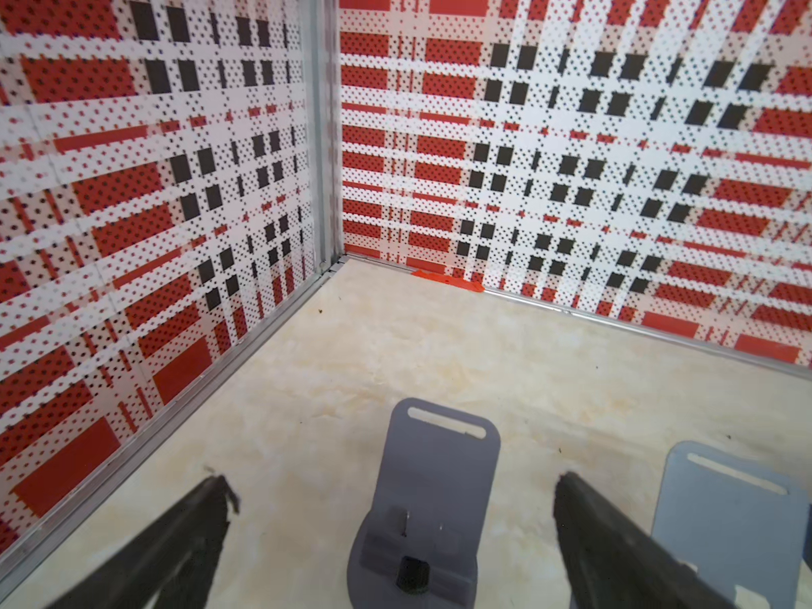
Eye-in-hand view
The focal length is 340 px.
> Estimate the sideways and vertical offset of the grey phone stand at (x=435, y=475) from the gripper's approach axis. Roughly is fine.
2 centimeters right, then 7 centimeters down
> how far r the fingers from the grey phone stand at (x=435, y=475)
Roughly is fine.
10 centimeters
